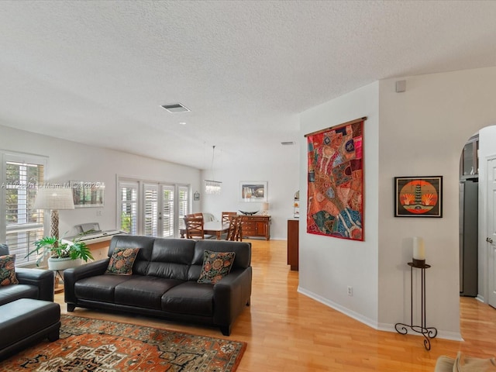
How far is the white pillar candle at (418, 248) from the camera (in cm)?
262.3
